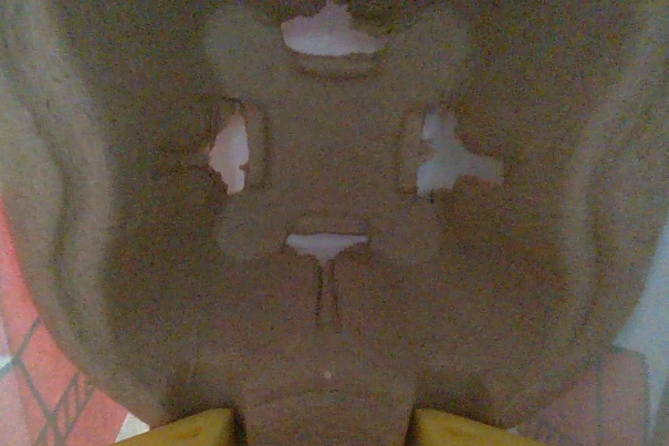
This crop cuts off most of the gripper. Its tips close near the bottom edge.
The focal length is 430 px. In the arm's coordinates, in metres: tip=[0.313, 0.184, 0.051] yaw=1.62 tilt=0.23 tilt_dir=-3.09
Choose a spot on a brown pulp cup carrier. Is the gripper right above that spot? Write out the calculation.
Brown pulp cup carrier: pixel (326, 221)
Spot straight below the gripper: (323, 430)
Offset right in the image ≈ 0.002 m
Offset up in the image ≈ 0.042 m
Image right, in the arm's axes = (cos(yaw), sin(yaw)) = (cos(1.62), sin(1.62)) = (-0.049, 0.999)
Image up, in the arm's axes = (-sin(yaw), cos(yaw)) = (-0.999, -0.049)
Move = offset right × image right + offset up × image up = 0.002 × (-0.049, 0.999) + 0.042 × (-0.999, -0.049) = (-0.042, 0.000) m
Target = tip + move = (0.313, 0.184) + (-0.042, 0.000) = (0.271, 0.184) m
Distance to move = √((-0.042)² + 0.000²) = 0.042 m
Lined up (within 0.02 m)? 0.042 ≥ 0.02, so no
